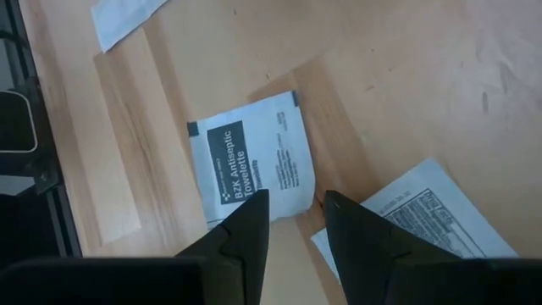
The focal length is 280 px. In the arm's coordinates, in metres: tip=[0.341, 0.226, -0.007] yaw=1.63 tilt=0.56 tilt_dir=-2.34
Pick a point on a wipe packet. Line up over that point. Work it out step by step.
Wipe packet: at (252, 161)
Going straight down, the gripper lands at: (305, 197)
Error right in the picture ≈ -0.025 m
Error up in the picture ≈ 0.015 m
Picture right, in the arm's axes = (cos(yaw), sin(yaw)) = (cos(1.63), sin(1.63)) = (-0.059, 0.998)
Picture up, in the arm's axes = (-sin(yaw), cos(yaw)) = (-0.998, -0.059)
Move = error right × picture right + error up × picture up = -0.025 × (-0.059, 0.998) + 0.015 × (-0.998, -0.059) = (-0.013, -0.026) m
New position = tip + move = (0.341, 0.226) + (-0.013, -0.026) = (0.328, 0.200) m
Distance to move = √((-0.013)² + (-0.026)²) = 0.029 m
Lined up before moving (within 0.02 m)? 0.029 ≥ 0.02, so no
